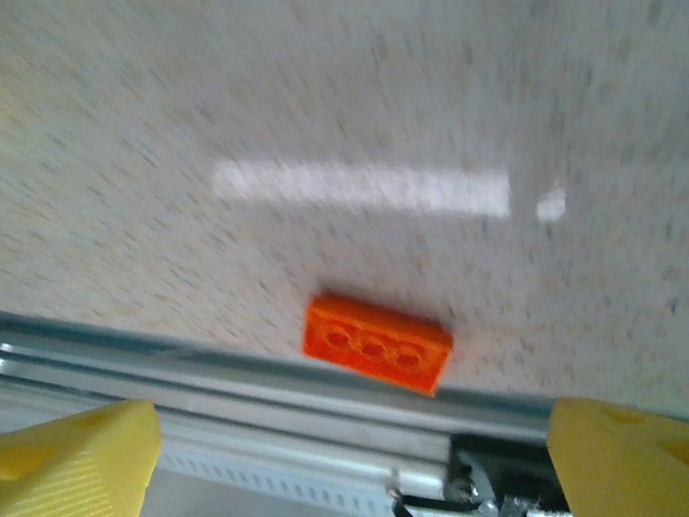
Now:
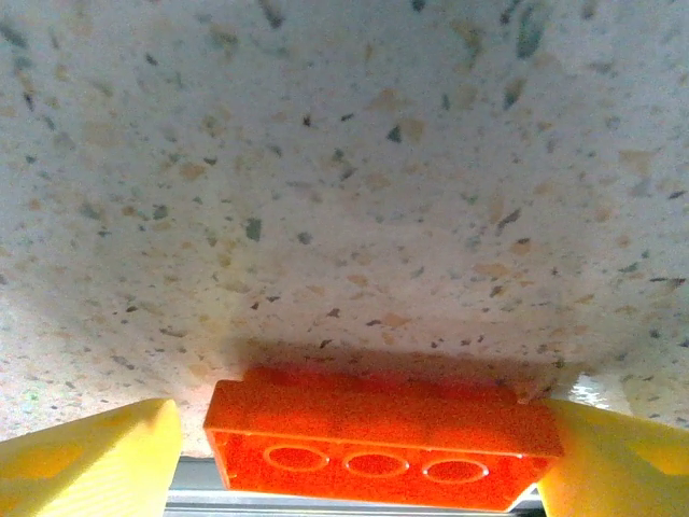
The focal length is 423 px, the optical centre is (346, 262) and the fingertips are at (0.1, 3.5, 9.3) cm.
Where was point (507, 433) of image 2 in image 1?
[431, 336]
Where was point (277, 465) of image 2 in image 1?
[329, 344]
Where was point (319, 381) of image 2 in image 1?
[352, 300]
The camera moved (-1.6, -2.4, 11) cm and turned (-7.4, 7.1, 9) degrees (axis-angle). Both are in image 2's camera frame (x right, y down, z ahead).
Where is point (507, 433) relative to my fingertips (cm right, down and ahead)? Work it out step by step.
In image 1: (431, 336)
Lens distortion: small
Without the rotation = (431, 336) rotated by (7.4, -7.1, -9) degrees = (383, 270)
Shift in y = 270 - 433 = -163 px
Pixels from centre = 270 - 262 = 8 px
Depth = (focal length * move down - pixels from centre * move ahead) / shift = (423 * (-2.4) - 8 * 11) / (-163) = (-1015.2 - 88) / (-163) = -1103.2 / (-163) = 6.8 cm
Right of the camera = (x - centre x) * depth / focal length = (507 - 346) * 6.8 / 423 = 2.6 cm
Down from the camera = (y - centre y) * depth / focal length = (433 - 262) * 6.8 / 423 = 2.7 cm
Offset = (right, down, depth) - fingertips = (2.6, 2.7, 6.8) - (0.1, 3.5, 9.3) = (2.5, -0.8, -2.5) cm
Between the fingers? maybe
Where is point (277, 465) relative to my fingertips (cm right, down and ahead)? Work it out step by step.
In image 1: (329, 344)
Lens distortion: small
Without the rotation = (329, 344) rotated by (7.4, -7.1, -9) degrees = (286, 295)
Shift in y = 295 - 465 = -170 px
Pixels from centre = 295 - 262 = 33 px
Depth = (focal length * move down - pixels from centre * move ahead) / shift = (423 * (-2.4) - 33 * 11) / (-170) = (-1015.2 - 363) / (-170) = -1378.2 / (-170) = 8.1 cm
Right of the camera = (x - centre x) * depth / focal length = (277 - 346) * 8.1 / 423 = -1.3 cm
Down from the camera = (y - centre y) * depth / focal length = (465 - 262) * 8.1 / 423 = 3.9 cm
Offset = (right, down, depth) - fingertips = (-1.3, 3.9, 8.1) - (0.1, 3.5, 9.3) = (-1.4, 0.4, -1.2) cm
Between the fingers? yes
